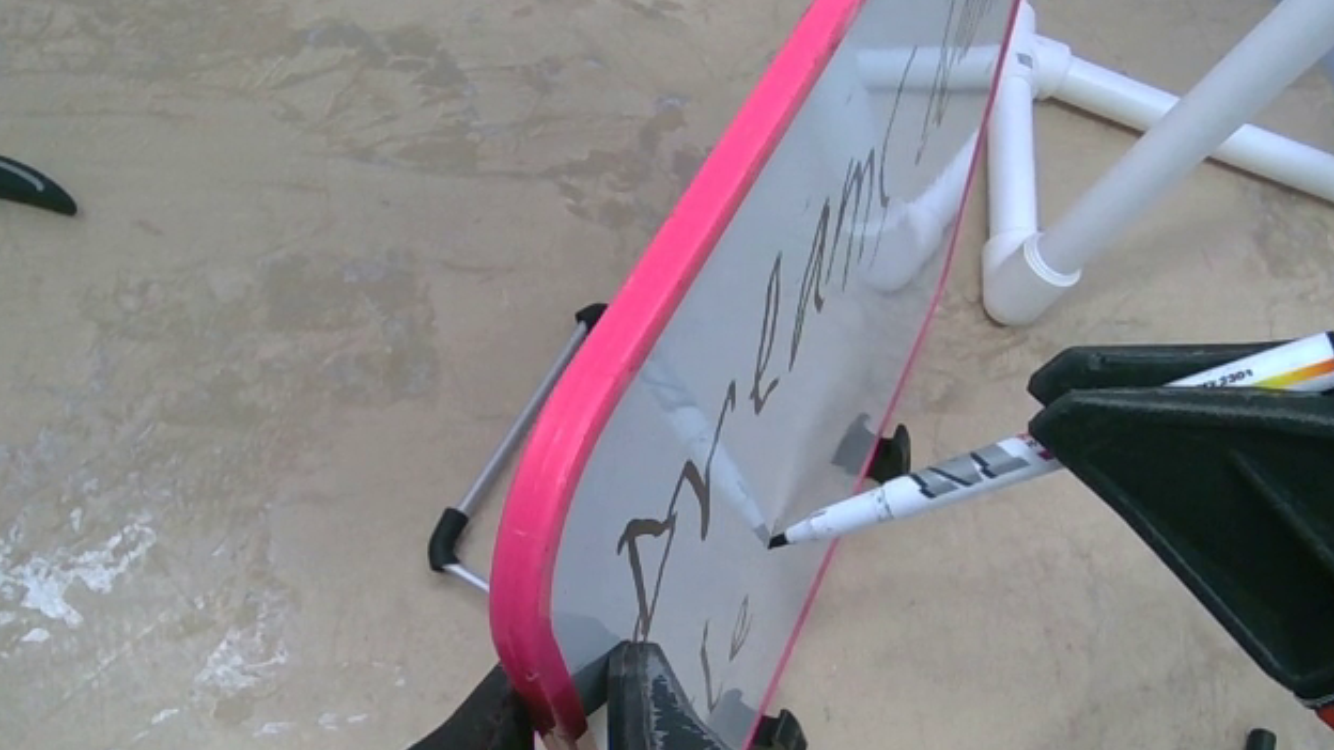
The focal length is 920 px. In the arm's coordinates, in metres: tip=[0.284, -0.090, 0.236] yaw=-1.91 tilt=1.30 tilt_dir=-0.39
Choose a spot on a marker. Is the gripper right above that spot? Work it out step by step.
Marker: pixel (937, 479)
Going straight down, the gripper lands at: (586, 658)
Gap right in the picture ≈ 0.085 m
Gap up in the picture ≈ 0.057 m
Picture right, in the arm's axes = (cos(yaw), sin(yaw)) = (cos(-1.91), sin(-1.91)) = (-0.333, -0.943)
Picture up, in the arm's axes = (-sin(yaw), cos(yaw)) = (0.943, -0.333)
Move = gap right · picture right + gap up · picture up = 0.085 · (-0.333, -0.943) + 0.057 · (0.943, -0.333) = (0.025, -0.099) m
Target = tip + move = (0.284, -0.090) + (0.025, -0.099) = (0.309, -0.189) m
Distance to move = √(0.025² + (-0.099)²) = 0.102 m
Lined up (within 0.02 m)? 0.102 ≥ 0.02, so no
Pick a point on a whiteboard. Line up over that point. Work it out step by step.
Whiteboard: pixel (721, 396)
Going straight down, the gripper lands at: (586, 658)
Gap right in the picture ≈ 0.020 m
Gap up in the picture ≈ 0.043 m
Picture right, in the arm's axes = (cos(yaw), sin(yaw)) = (cos(-1.91), sin(-1.91)) = (-0.333, -0.943)
Picture up, in the arm's axes = (-sin(yaw), cos(yaw)) = (0.943, -0.333)
Move = gap right · picture right + gap up · picture up = 0.020 · (-0.333, -0.943) + 0.043 · (0.943, -0.333) = (0.034, -0.033) m
Target = tip + move = (0.284, -0.090) + (0.034, -0.033) = (0.318, -0.123) m
Distance to move = √(0.034² + (-0.033)²) = 0.047 m
Lined up before the move (within 0.02 m)? 0.047 ≥ 0.02, so no
